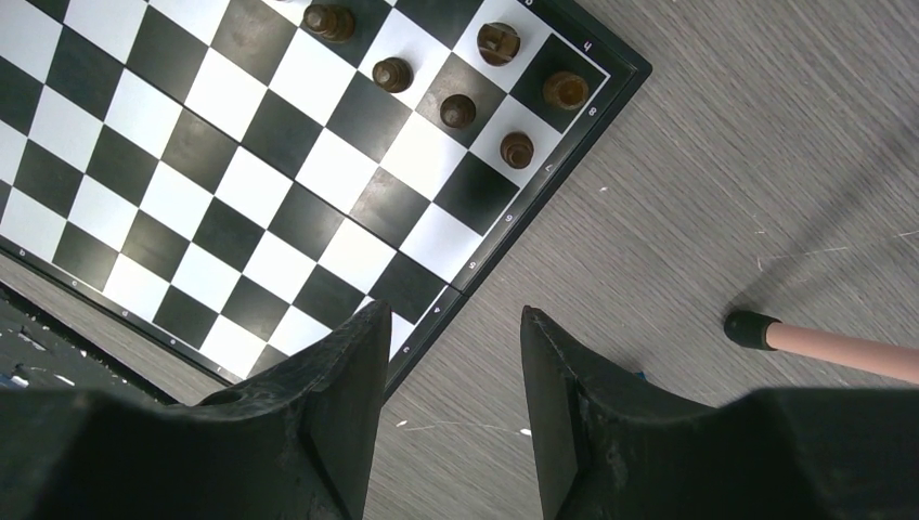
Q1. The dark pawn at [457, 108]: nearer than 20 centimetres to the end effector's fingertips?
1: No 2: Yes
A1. 2

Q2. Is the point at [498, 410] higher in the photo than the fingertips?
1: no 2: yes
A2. 1

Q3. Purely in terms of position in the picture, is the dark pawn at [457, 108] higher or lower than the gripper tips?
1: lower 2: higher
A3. 2

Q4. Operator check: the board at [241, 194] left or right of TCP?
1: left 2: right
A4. 1

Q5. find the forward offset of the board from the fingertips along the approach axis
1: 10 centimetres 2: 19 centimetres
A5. 1

